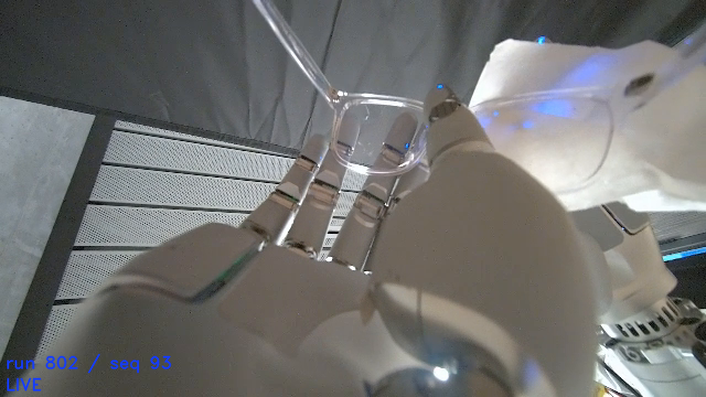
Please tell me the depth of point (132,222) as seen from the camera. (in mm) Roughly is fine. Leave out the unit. 1147
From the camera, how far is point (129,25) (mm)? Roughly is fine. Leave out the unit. 476
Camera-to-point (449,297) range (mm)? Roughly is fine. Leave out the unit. 49
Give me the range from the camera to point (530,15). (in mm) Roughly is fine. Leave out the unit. 523
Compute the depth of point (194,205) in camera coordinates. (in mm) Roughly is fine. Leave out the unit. 1293
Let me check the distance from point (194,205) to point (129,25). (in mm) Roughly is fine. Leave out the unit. 971
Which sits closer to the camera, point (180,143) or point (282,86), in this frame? point (282,86)
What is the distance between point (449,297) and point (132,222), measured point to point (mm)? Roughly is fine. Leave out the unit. 1533
